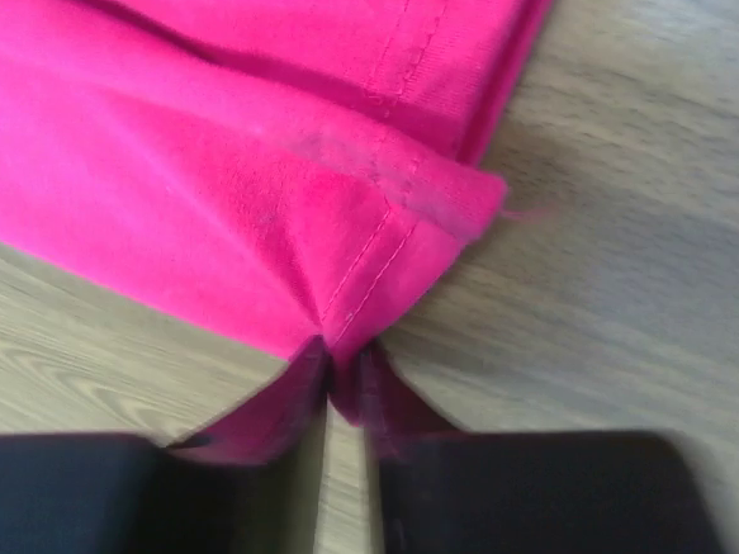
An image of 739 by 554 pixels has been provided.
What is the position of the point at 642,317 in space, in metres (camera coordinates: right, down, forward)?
(0.066, 0.010, 0.121)

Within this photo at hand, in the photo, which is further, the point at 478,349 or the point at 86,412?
the point at 86,412

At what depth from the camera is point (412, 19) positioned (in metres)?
0.100

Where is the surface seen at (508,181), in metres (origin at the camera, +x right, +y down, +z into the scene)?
(0.031, -0.021, 0.113)

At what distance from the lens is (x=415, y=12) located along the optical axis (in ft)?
0.325

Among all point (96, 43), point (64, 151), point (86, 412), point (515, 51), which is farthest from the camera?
point (86, 412)

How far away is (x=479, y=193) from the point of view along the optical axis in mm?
107

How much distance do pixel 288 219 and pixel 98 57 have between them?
6.0cm

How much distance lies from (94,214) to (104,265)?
0.061 feet

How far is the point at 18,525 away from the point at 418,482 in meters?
0.026

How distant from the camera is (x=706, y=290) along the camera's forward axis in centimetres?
11.3

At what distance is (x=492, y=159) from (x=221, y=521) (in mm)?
90

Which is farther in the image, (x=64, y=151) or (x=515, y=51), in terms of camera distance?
(x=64, y=151)

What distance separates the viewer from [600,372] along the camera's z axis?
0.133m

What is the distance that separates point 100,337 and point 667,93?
197 mm

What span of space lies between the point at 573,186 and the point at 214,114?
8.4 cm

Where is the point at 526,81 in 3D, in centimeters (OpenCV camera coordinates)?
(3.2, -3.9, 10.1)

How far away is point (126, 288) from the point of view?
0.541ft

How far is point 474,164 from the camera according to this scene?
11.2cm

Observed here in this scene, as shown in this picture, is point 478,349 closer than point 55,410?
Yes

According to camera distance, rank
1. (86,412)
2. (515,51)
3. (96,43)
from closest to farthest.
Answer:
(515,51) → (96,43) → (86,412)

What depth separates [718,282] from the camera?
11.1 centimetres

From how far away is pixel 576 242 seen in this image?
11.6 centimetres
